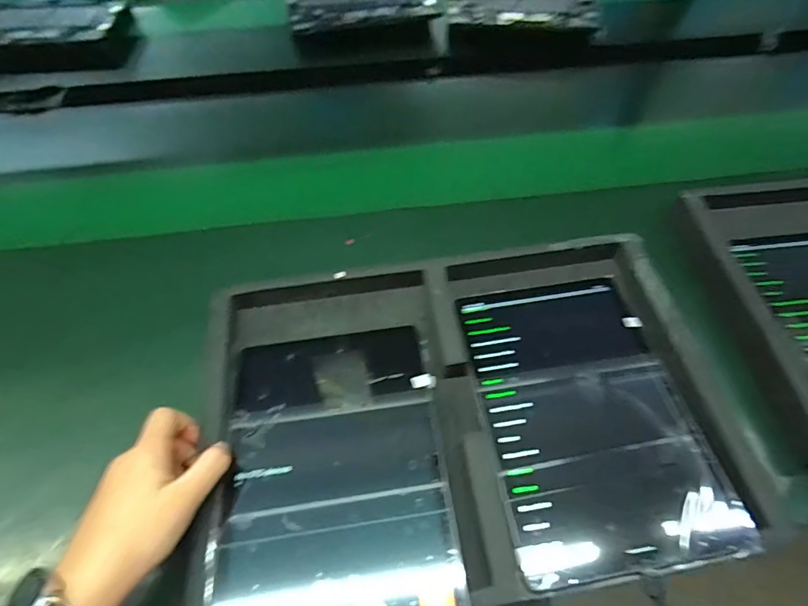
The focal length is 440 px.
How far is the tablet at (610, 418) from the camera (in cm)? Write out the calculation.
Opposite edges: (578, 281), (650, 574)
True span ~ 25.1 cm
Span in pixels = sqrt((650 - 578)**2 + (574 - 281)**2) = 302 px
Depth = focal length * true span / span in pixels = 440 * 25.1 / 302 = 36.6 cm
